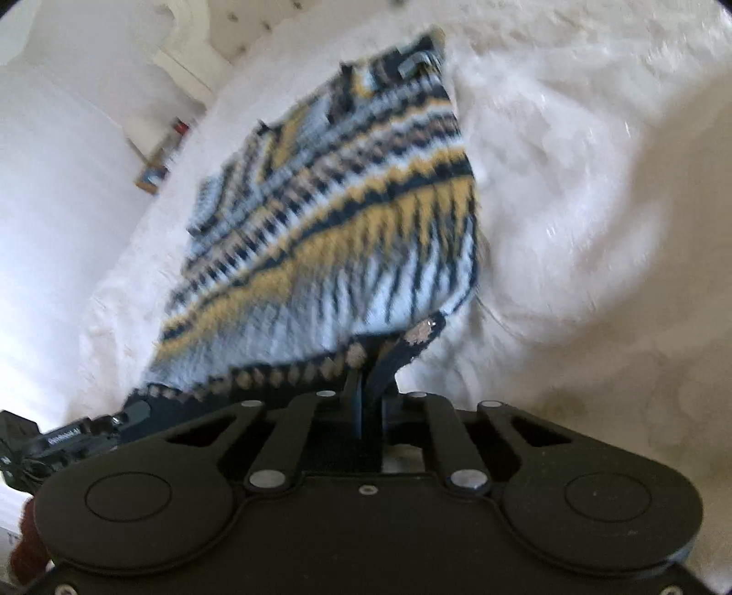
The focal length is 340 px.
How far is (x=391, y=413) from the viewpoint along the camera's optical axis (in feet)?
0.314

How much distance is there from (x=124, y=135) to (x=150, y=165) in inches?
11.64

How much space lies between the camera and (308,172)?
30.1cm

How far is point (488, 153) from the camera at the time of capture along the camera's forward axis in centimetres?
18.8

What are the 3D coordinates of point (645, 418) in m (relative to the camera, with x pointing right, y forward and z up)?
(0.100, 0.090, -0.042)

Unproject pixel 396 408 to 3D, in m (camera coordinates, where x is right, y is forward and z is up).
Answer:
(0.007, 0.097, -0.031)

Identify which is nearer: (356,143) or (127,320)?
(356,143)

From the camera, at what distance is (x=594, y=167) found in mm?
140

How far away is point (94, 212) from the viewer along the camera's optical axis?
119.6 centimetres

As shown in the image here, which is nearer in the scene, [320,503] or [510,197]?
[320,503]

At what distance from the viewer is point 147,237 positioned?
0.704m

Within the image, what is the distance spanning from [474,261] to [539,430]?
4.06 inches

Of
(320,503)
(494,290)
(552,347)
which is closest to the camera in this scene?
(320,503)

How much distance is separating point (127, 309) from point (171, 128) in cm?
133.6

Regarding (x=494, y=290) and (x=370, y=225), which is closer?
(x=494, y=290)

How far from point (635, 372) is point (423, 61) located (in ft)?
1.036

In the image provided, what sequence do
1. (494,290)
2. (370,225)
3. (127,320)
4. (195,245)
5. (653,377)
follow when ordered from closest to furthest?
(653,377) < (494,290) < (370,225) < (195,245) < (127,320)

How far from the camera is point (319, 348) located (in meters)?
0.193

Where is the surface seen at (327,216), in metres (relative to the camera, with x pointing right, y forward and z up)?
(-0.033, 0.244, 0.064)

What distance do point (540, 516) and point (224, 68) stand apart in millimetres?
1696

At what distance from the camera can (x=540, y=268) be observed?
140 millimetres

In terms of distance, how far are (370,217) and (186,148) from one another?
1.094 metres

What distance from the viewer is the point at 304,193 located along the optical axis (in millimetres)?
285
